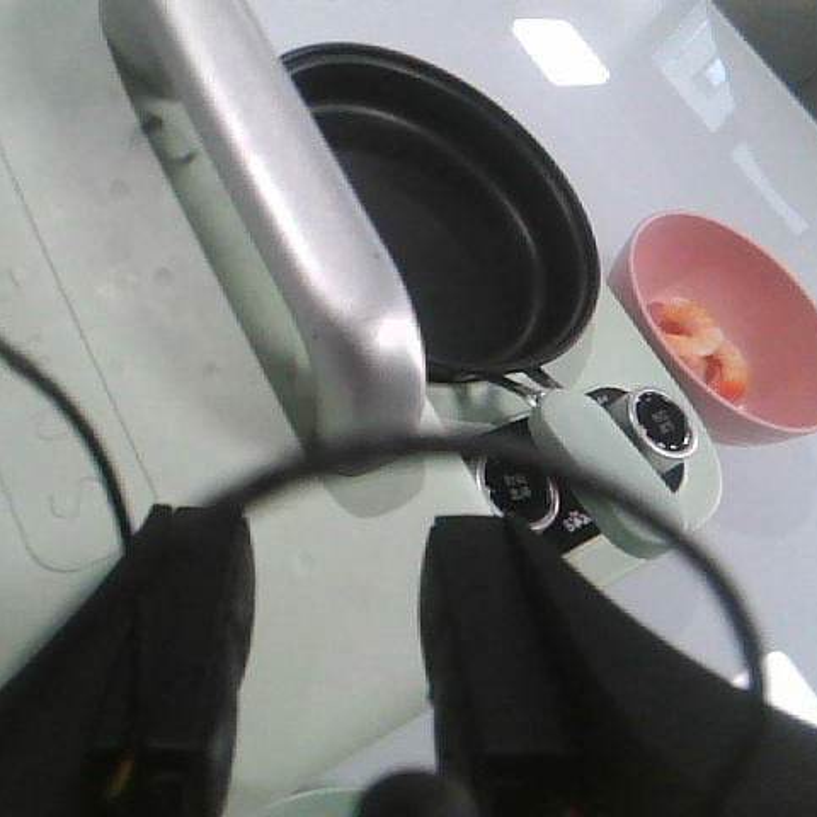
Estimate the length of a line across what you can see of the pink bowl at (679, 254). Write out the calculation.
True size ≈ 13.1 cm
Opposite edges: (656, 214), (807, 433)
Size in pixels = sqrt((807 - 656)^2 + (433 - 214)^2) = 266 px
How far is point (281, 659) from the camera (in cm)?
16.8
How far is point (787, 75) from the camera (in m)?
0.79
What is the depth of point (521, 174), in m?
0.39
